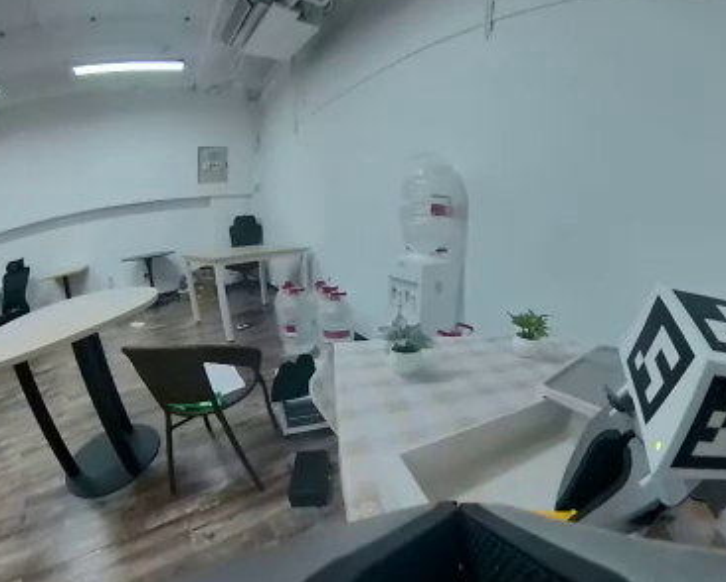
Operator: What distance separates the surface at (301, 252) from the camera? Measure in m.
Robot: 3.24 m
Operator: So how far away from us is the surface at (384, 119) in this picture? Measure in m.
Robot: 2.01 m
Operator: I'm wondering how far the surface at (258, 185) is from the surface at (301, 252). Measure in m.
Robot: 2.24 m
Operator: Is the surface at (252, 313) nearer to the camera than the surface at (337, 323), or the other way round?
Robot: The surface at (337, 323)
Operator: Check: the surface at (390, 177) nearer than 2.8 m to camera? Write 1 for yes and 0 for no.
Robot: 1
Operator: What distance is the surface at (258, 185) from the camera at? Measure in m.
Robot: 4.81 m
Operator: Less than 0.46 m from the camera: is that where the surface at (548, 191) is? Write 1 for yes and 0 for no.
Robot: 0
